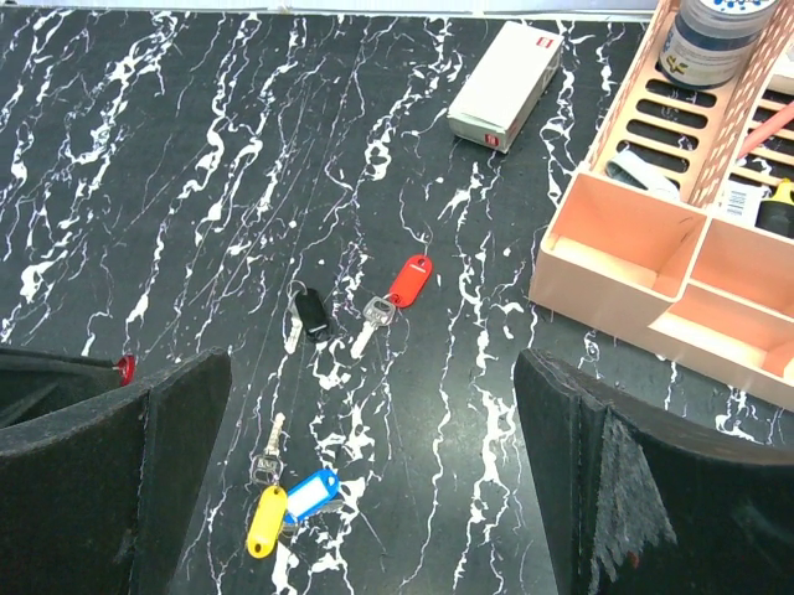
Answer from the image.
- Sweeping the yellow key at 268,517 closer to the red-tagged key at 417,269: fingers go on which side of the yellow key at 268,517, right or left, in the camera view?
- Left.
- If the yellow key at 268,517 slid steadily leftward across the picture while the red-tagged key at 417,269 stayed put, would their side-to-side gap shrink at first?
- No.
